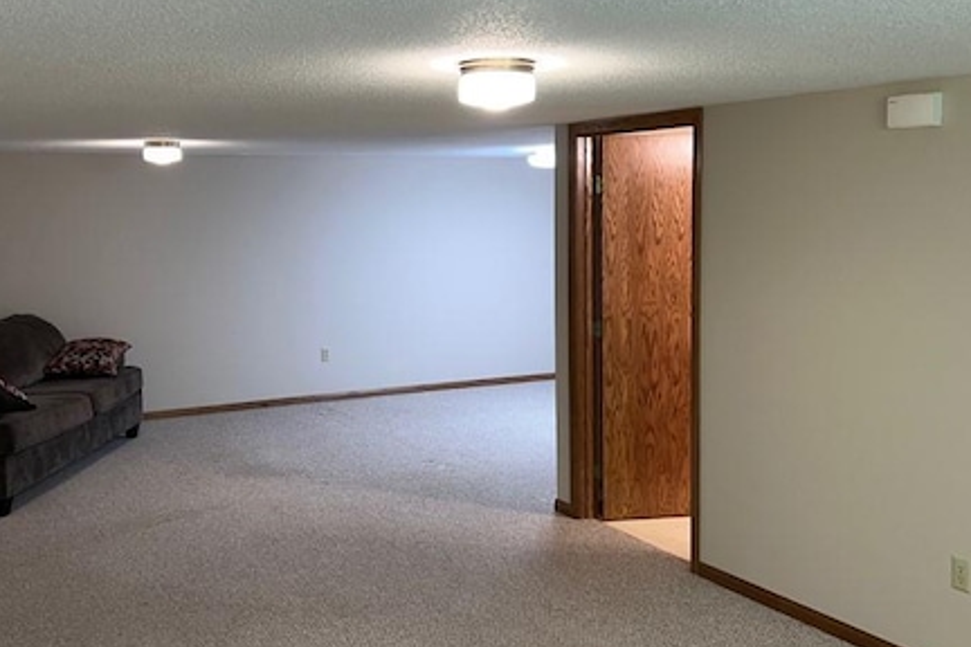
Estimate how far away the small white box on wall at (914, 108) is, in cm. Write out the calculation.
Opposite edges: (885, 113), (943, 108)
True size ~ 18.7 cm
Apparent size = sqrt((943 - 885)**2 + (113 - 108)**2) = 58 px
Focal length ~ 1060 px
Distance = focal length * true size / apparent size = 1060 * 18.7 / 58 = 341.8 cm
